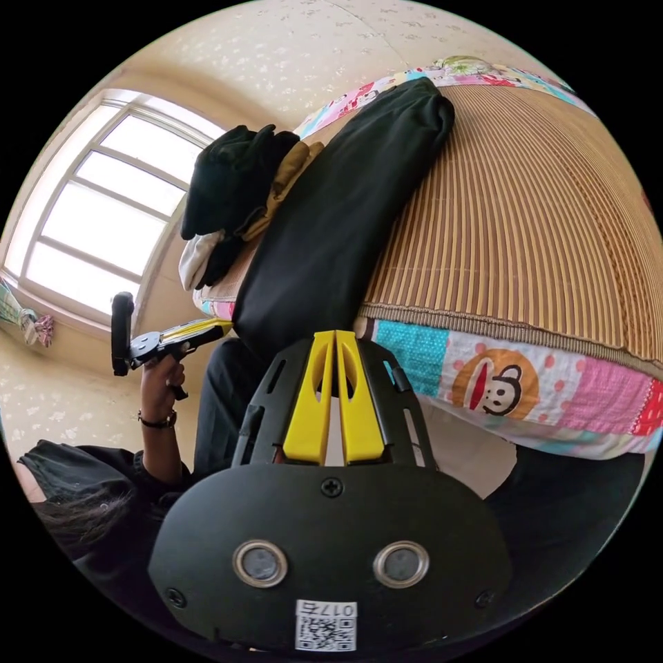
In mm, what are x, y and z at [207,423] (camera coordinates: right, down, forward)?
(-237, 162, 303)

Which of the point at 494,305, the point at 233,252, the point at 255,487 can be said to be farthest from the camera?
the point at 233,252

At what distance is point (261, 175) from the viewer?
1.037ft

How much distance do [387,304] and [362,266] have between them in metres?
0.047

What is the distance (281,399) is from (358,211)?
0.219 m

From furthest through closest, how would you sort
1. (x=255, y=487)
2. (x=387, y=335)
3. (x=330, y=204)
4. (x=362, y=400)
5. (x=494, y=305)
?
(x=330, y=204)
(x=387, y=335)
(x=494, y=305)
(x=362, y=400)
(x=255, y=487)

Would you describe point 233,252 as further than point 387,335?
Yes

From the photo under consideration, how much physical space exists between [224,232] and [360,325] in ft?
1.609

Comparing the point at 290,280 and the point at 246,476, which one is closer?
the point at 246,476

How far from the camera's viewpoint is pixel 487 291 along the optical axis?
11.3cm

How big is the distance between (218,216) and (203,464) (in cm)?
52.2

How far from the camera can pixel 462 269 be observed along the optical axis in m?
0.128

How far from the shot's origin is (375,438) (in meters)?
0.062

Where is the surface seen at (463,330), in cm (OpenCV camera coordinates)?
(9.4, -0.6, 12.1)

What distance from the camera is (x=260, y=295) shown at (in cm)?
28.6

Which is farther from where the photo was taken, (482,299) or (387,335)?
(387,335)

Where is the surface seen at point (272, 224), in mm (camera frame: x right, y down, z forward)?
(-122, -230, 344)

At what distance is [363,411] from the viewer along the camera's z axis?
0.072 m

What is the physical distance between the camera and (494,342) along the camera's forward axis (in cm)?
10.7

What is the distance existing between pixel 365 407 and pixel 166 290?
1.521 metres

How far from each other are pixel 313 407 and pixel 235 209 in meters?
0.481

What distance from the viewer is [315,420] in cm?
6.8

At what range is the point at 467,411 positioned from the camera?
132 mm
